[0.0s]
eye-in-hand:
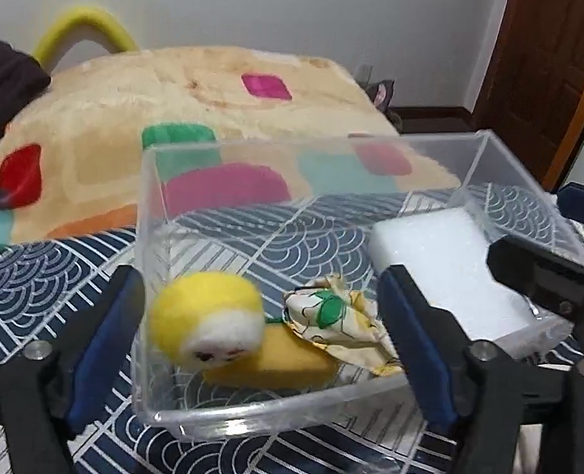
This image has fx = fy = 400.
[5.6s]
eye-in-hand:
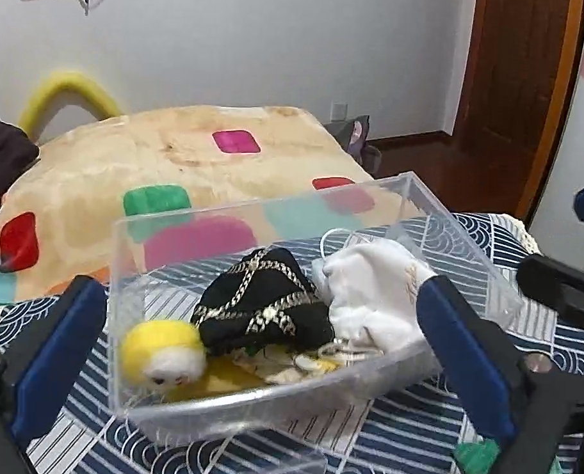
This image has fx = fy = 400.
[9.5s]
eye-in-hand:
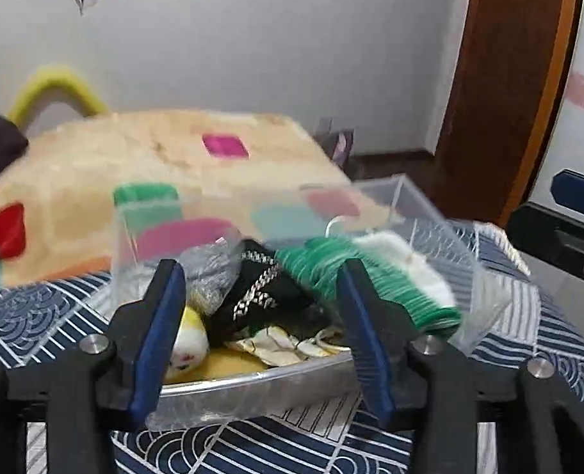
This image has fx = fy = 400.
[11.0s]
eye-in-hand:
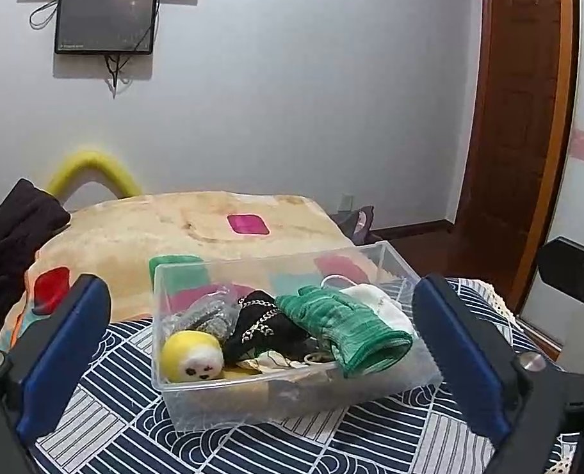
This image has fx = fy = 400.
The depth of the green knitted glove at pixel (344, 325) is 301 mm.
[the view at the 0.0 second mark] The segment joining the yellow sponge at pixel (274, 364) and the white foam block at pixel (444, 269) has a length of 124 mm.
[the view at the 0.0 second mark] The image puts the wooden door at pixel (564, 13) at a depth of 1380 mm.
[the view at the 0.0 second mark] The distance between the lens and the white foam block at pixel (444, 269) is 237 mm.
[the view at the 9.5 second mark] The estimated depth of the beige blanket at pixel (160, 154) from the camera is 700 mm.
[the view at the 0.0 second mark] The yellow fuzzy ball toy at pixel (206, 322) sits 147 mm from the camera.
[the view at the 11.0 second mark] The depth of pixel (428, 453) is 285 mm.
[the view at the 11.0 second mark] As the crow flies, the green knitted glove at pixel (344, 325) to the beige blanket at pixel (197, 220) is 651 mm.
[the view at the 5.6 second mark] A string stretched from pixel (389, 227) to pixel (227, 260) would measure 154 mm.
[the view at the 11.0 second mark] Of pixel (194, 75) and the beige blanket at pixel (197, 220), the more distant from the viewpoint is pixel (194, 75).
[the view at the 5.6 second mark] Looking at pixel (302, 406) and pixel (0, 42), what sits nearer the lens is pixel (302, 406).
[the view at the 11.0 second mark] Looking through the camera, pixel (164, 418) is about 303 mm away.
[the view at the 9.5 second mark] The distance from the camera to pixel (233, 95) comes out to 1618 mm.
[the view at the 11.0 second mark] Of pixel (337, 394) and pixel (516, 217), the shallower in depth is pixel (337, 394).
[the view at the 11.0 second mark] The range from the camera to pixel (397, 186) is 2239 mm.
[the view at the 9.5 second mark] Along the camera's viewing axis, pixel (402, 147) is 2358 mm out.
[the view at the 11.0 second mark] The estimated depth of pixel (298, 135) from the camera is 1821 mm.
